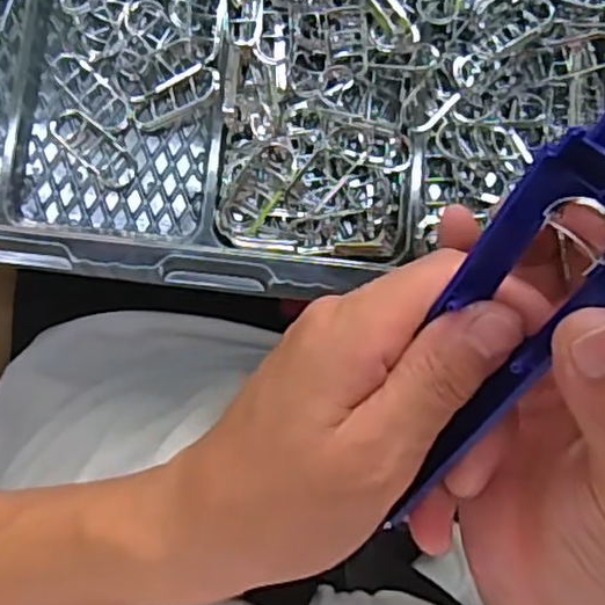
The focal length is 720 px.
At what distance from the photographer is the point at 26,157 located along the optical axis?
361mm

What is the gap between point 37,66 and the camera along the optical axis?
1.172ft

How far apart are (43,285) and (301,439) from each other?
37.2cm

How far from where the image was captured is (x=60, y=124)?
365mm

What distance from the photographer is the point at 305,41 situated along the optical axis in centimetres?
36.3

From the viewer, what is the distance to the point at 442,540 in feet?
0.897

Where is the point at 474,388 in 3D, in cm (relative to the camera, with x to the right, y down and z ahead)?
(5.1, 2.3, 24.0)

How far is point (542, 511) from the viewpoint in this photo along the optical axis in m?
0.261

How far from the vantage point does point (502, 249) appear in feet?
0.766

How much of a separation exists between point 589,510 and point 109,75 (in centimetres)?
28.7

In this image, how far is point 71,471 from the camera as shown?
40.4 centimetres

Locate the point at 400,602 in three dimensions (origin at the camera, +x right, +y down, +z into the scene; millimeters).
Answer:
(37, 115, 339)

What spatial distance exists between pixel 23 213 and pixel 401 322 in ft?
0.723

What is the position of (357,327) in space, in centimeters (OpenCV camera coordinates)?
(1.6, 0.5, 24.1)

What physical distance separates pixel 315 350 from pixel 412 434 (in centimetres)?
3.7

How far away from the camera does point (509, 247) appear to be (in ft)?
0.765
